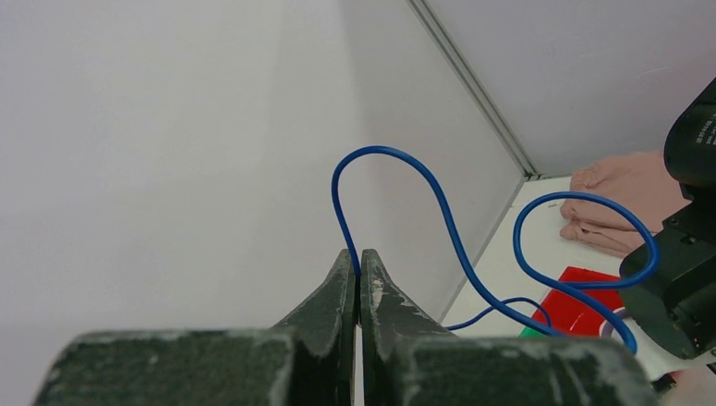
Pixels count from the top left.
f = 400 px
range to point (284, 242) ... 0.742 m
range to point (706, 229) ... 0.240 m
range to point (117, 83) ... 0.633 m
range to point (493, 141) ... 1.049 m
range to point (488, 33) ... 0.899 m
